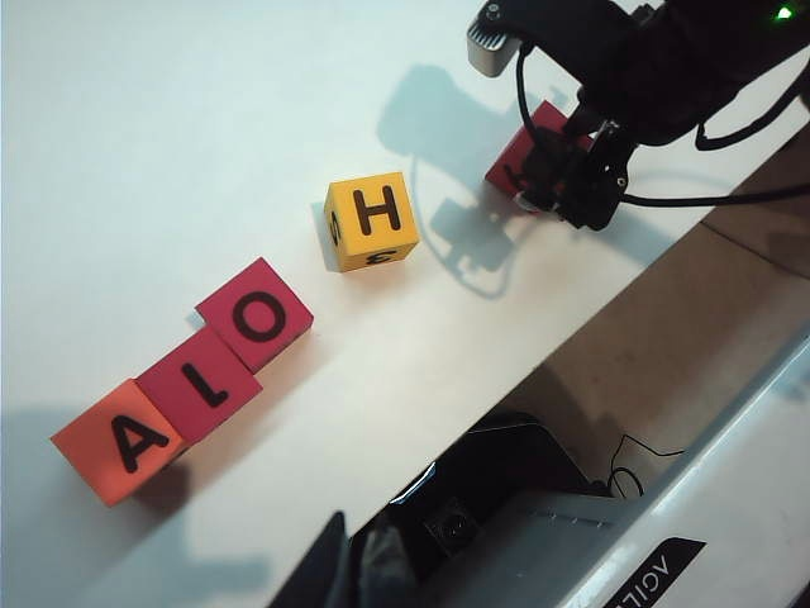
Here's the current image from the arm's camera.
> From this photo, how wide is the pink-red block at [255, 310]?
Roughly 49 mm.
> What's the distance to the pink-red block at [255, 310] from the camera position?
It's about 352 mm away.
